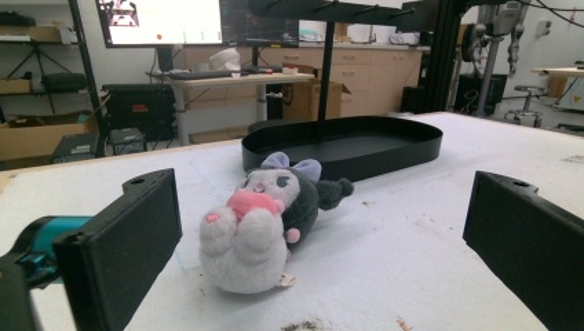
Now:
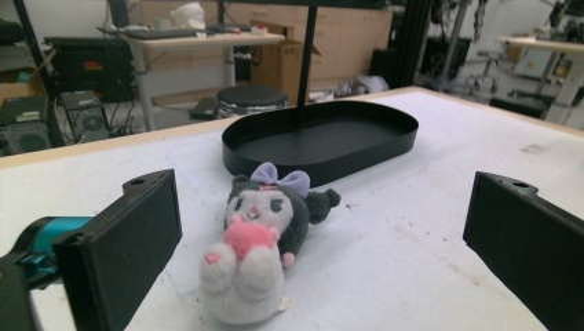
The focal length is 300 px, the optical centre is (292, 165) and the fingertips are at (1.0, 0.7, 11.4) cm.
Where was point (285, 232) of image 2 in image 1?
[291, 206]
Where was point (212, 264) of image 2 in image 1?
[211, 222]
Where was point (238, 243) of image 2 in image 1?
[240, 206]
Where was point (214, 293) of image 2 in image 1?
[212, 253]
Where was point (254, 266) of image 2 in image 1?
[251, 224]
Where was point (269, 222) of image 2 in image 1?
[274, 195]
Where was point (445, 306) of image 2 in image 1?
[469, 294]
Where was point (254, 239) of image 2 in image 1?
[255, 202]
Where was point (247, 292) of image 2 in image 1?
[244, 252]
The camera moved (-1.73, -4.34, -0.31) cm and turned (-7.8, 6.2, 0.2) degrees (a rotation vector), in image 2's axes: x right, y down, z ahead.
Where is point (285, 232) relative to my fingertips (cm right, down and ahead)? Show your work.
Match in image 1: (291, 206)
Lens distortion: small
Corrected for the turn = (291, 206) rotated by (7.8, -6.2, -0.2) degrees = (259, 165)
Disparity in y = 165 - 232 = -67 px
Pixels from centre = 165 - 165 = 0 px
Depth = (focal length * move down - pixels from centre * move ahead) / disparity = (300 * (-4.34) - 0 * (-0.31)) / (-67) = (-1302 - 0) / (-67) = -1302 / (-67) = 19.4 cm
Right of the camera = (x - centre x) * depth / focal length = (285 - 292) * 19.4 / 300 = -0.5 cm
Down from the camera = (y - centre y) * depth / focal length = (232 - 165) * 19.4 / 300 = 4.3 cm
Offset = (right, down, depth) - fingertips = (-0.5, 4.3, 19.4) - (1.0, 0.7, 11.4) = (-1.5, 3.6, 8.0) cm
Is that point where the fingertips would close? no
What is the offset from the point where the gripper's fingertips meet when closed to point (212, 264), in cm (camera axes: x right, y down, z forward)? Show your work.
Match in image 1: (211, 222)
Lens distortion: small
Corrected for the turn = (211, 222) rotated by (7.8, -6.2, -0.2) degrees = (177, 182)
Disparity in y = 182 - 264 = -82 px
Pixels from centre = 182 - 165 = 17 px
Depth = (focal length * move down - pixels from centre * move ahead) / disparity = (300 * (-4.34) - 17 * (-0.31)) / (-82) = (-1302 - (-5.27)) / (-82) = -1296.73 / (-82) = 15.8 cm
Right of the camera = (x - centre x) * depth / focal length = (212 - 292) * 15.8 / 300 = -4.2 cm
Down from the camera = (y - centre y) * depth / focal length = (264 - 165) * 15.8 / 300 = 5.2 cm
Offset = (right, down, depth) - fingertips = (-4.2, 5.2, 15.8) - (1.0, 0.7, 11.4) = (-5.2, 4.5, 4.4) cm
Is that point where the fingertips would close? no
